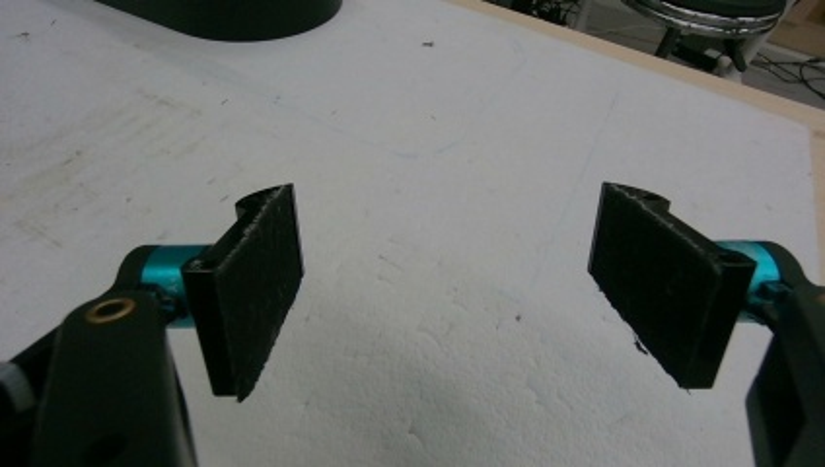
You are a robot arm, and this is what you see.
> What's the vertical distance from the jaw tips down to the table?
0.063 m
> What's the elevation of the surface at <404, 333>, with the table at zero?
0.000 m
